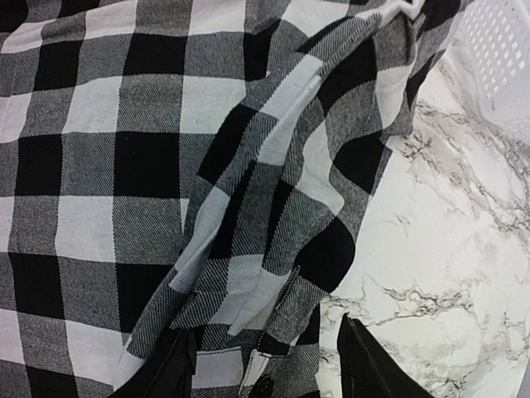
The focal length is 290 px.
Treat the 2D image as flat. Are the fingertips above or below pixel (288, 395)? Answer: In the 2D image, the fingertips are above pixel (288, 395).
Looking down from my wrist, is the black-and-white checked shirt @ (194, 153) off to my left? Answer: Yes
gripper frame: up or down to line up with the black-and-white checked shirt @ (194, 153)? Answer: For pointing at the black-and-white checked shirt @ (194, 153), the required vertical shift in the tool frame is up.
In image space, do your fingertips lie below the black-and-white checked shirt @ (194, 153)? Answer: Yes.
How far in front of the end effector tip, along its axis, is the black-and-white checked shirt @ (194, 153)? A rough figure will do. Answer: Moving straight along its axis, the tool tip reaches the level of the black-and-white checked shirt @ (194, 153) after 0.10 meters.
